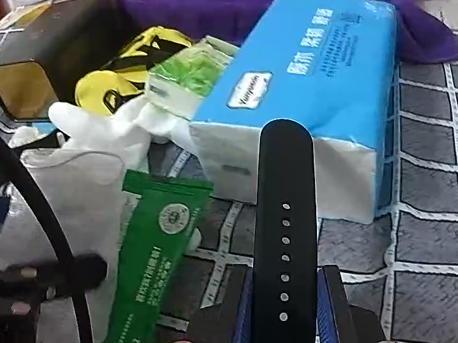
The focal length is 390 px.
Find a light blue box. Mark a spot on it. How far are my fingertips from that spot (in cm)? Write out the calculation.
Where the fingertips would meet: at (287, 285), depth ≈ 12.9 cm
Light blue box: at (317, 60), depth ≈ 19.4 cm
Ahead = object depth − fingertip depth = 19.4 − 12.9 = 6.5 cm
Right of the fingertips ≈ 1.6 cm
Down from the fingertips ≈ -9.7 cm
Straight-line distance = √(ahead² + right² + down²) = √(6.5² + 1.6² + (-9.7)²) = 11.8 cm
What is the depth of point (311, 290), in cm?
11.3
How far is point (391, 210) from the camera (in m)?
0.19
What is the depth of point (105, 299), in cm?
16.4
